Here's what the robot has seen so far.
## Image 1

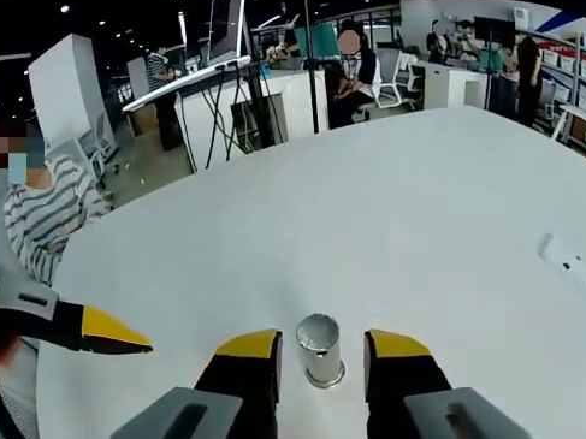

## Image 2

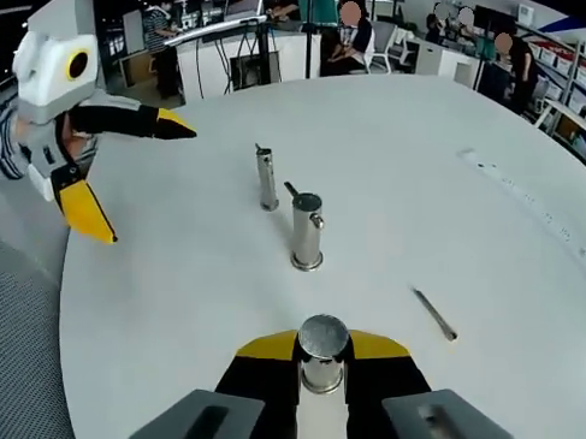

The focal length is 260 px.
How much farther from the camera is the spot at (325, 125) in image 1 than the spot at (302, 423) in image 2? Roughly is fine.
1917 mm
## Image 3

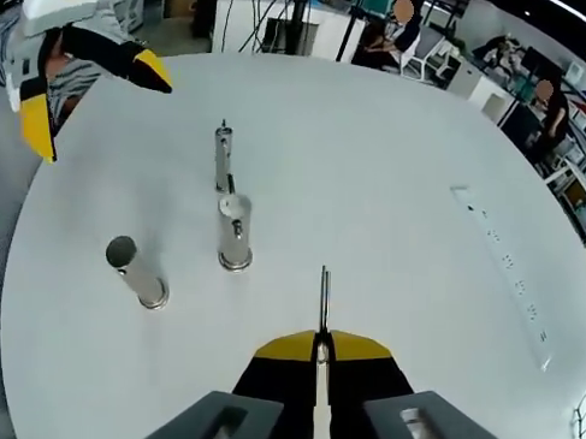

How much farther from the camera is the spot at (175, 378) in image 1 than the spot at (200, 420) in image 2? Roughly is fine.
102 mm
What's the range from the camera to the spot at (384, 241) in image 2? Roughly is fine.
Roughly 221 mm
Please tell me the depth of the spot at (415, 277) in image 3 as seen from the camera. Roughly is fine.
Roughly 217 mm
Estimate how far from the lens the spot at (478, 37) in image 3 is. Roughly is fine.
Roughly 2700 mm
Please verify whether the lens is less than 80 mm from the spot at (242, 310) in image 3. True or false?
False
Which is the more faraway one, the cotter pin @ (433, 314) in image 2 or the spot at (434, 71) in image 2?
The spot at (434, 71) in image 2
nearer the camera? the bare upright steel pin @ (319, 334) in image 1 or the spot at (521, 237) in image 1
The bare upright steel pin @ (319, 334) in image 1
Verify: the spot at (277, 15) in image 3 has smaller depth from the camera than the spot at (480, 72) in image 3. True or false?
True
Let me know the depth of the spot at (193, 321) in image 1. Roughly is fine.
Roughly 188 mm
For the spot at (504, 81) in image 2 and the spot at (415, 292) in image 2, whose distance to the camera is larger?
The spot at (504, 81) in image 2
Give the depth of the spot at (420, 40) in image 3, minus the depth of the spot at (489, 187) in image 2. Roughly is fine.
1521 mm
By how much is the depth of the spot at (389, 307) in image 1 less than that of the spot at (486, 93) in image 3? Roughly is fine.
2133 mm
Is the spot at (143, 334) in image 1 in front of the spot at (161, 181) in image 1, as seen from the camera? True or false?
True
